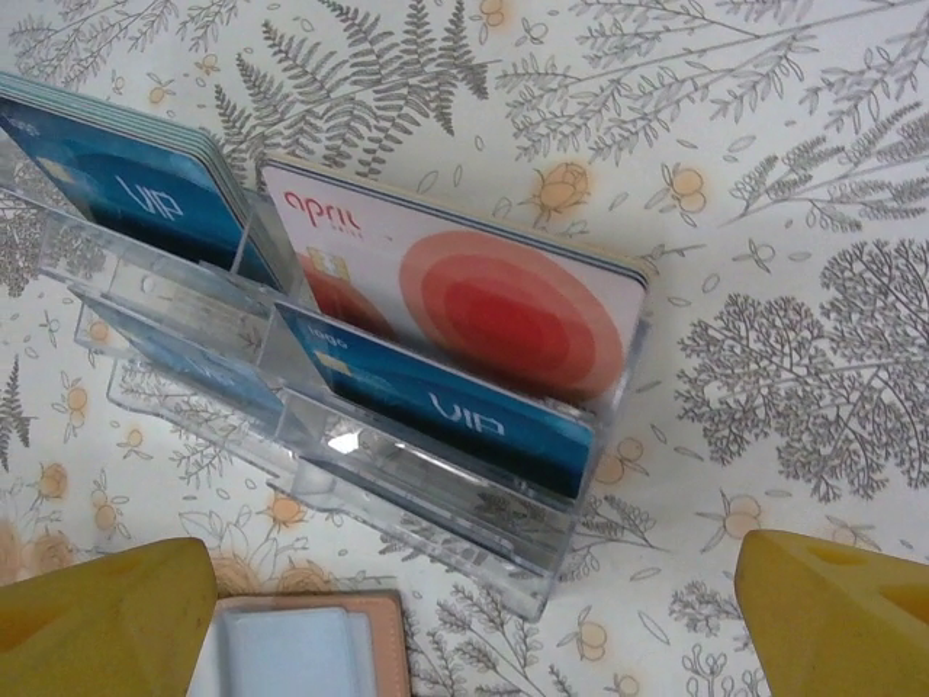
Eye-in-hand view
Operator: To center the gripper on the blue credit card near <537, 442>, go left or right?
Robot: right
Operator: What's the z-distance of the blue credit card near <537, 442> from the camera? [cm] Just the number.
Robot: 13.7
